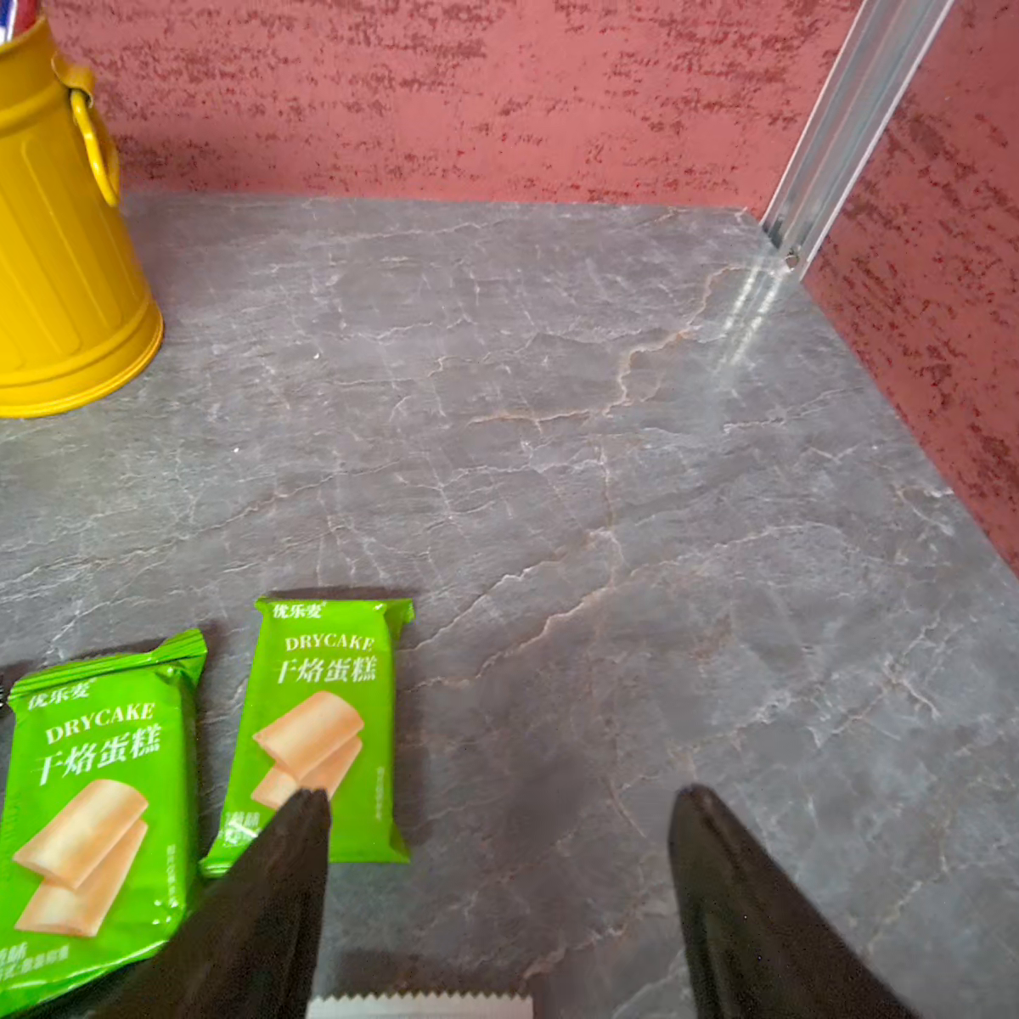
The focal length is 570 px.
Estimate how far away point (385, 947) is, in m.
0.149
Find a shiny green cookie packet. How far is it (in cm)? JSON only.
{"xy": [92, 897], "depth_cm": 13.7}
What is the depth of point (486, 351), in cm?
29.1
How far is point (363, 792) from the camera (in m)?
0.155
